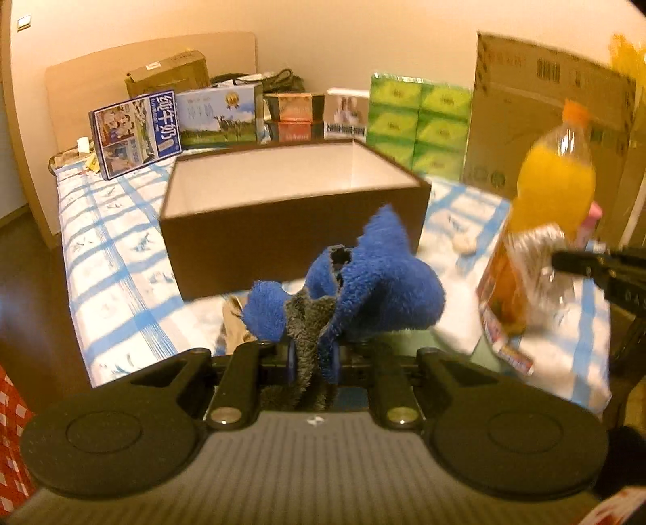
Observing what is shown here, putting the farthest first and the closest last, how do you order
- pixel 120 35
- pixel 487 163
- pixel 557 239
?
pixel 120 35
pixel 487 163
pixel 557 239

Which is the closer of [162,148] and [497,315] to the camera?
[497,315]

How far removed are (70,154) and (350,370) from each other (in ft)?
5.11

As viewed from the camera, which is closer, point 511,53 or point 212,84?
point 511,53

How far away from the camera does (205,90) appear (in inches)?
32.03

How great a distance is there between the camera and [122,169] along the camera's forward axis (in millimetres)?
746

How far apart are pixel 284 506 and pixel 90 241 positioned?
23.82 inches

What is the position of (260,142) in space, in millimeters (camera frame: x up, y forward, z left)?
(382, 955, 185)

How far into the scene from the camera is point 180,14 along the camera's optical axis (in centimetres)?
119.1

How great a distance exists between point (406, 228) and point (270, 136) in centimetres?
68.8

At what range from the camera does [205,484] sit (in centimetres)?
3.7

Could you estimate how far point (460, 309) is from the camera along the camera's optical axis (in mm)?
252

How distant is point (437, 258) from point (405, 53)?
1.13 meters

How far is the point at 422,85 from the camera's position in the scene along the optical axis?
62.3 centimetres

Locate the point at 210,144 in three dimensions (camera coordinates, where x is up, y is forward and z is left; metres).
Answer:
(0.369, 0.912, 0.349)

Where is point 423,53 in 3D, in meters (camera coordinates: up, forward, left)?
(0.874, 1.025, -0.470)

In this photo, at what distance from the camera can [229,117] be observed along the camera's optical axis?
2.835ft

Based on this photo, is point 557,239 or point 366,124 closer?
point 557,239

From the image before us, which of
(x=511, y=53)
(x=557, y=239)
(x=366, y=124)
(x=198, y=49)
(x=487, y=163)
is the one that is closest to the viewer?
(x=557, y=239)

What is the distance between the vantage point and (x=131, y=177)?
2.401 feet

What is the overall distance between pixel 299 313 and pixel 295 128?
0.85 metres

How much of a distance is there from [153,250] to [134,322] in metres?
0.16

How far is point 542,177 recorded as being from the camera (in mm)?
214
